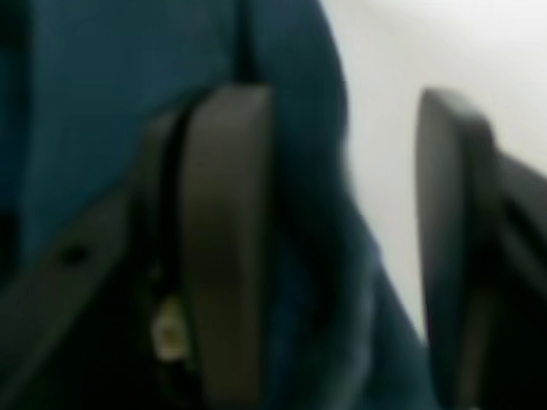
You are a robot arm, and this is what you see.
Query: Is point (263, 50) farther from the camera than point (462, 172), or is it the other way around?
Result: Point (263, 50) is the more distant one.
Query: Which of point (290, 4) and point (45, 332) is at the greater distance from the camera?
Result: Point (290, 4) is further.
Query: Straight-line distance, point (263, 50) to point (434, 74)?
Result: 3.5 centimetres
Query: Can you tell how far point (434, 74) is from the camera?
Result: I'd estimate 14.1 centimetres.
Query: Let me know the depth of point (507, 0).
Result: Depth: 13.3 centimetres.
